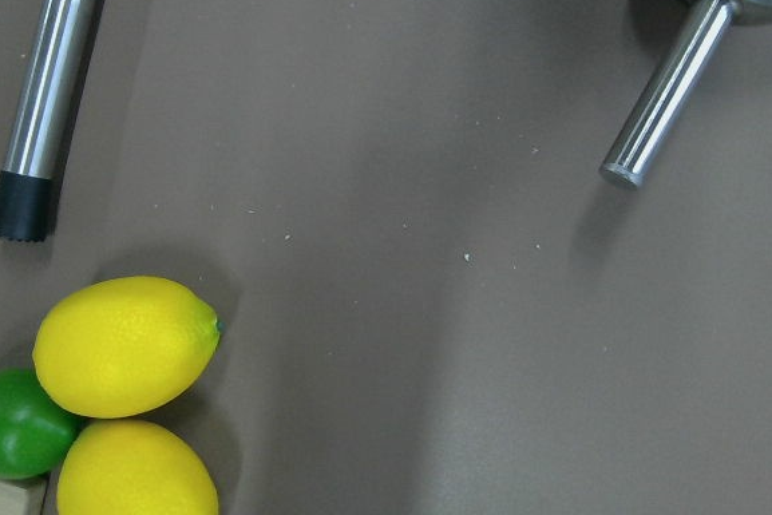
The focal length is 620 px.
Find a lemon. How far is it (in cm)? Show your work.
Pixel: (123, 344)
Edge pixels: (105, 281), (148, 410)
Span in the image = sqrt((148 - 105)^2 + (410 - 281)^2) = 136 px
Actual span: about 6.6 cm
Depth = focal length * actual span / span in the image = 620 * 6.6 / 136 = 30.1 cm
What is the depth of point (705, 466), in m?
0.308
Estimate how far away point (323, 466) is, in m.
0.329
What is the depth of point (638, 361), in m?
0.314
